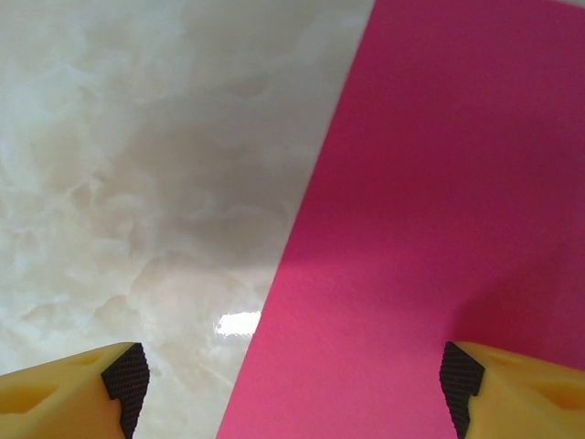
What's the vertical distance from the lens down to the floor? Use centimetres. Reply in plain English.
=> The camera is at 9.2 centimeters.
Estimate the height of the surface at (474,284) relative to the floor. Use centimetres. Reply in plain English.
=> It's 0.0 centimeters up.
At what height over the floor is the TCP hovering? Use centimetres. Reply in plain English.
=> I'd estimate 1.7 centimeters.
